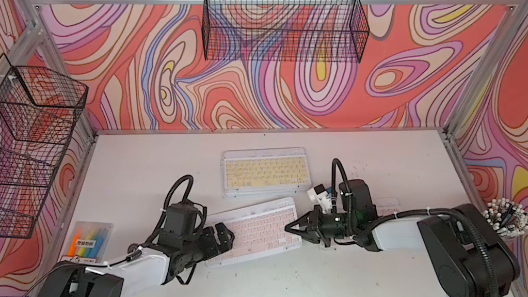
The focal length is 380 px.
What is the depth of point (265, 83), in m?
1.137
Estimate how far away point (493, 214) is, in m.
0.820
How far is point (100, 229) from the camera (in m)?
0.989
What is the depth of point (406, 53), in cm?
105.4
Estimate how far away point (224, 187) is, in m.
1.068
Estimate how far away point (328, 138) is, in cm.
123.3
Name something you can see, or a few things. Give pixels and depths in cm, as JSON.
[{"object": "metal cup with pencils", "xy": [508, 217], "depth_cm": 84.4}]
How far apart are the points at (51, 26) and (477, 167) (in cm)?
127.1
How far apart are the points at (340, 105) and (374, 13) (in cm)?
30.0
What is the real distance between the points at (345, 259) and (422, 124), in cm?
59.6
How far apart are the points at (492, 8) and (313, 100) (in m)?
0.513
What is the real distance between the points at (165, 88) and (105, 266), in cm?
71.7
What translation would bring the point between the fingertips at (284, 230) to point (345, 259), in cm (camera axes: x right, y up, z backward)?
15.3, -7.6, -1.3
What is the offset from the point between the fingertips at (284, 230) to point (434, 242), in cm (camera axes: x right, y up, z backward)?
18.8, 4.5, 38.6
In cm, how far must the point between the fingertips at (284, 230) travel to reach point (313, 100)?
45.7
